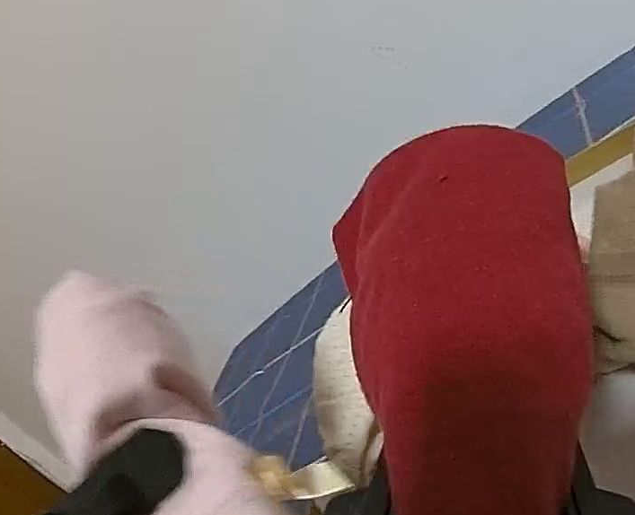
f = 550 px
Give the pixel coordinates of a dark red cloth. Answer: (479, 353)
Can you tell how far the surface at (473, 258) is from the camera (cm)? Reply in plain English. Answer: 9.6 cm, roughly.
